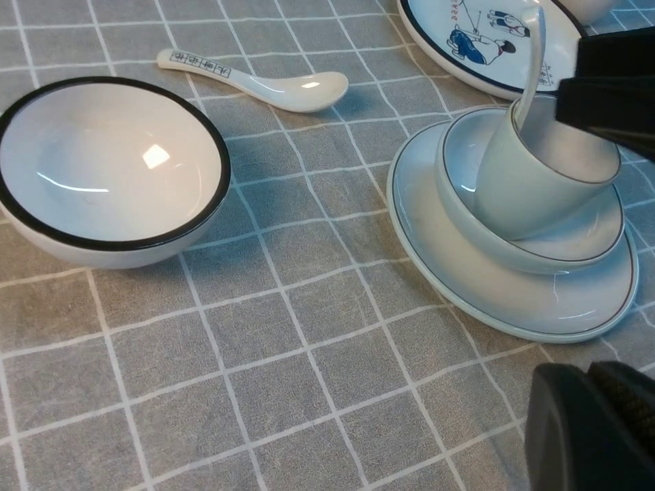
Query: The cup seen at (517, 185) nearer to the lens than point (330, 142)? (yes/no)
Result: yes
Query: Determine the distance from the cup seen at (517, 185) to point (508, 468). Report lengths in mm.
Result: 157 millimeters
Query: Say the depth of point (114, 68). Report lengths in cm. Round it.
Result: 41 centimeters
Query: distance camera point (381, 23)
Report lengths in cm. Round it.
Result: 53 centimeters
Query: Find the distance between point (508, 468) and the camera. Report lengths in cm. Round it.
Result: 33 centimeters
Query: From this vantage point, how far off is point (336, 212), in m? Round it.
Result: 0.40 meters
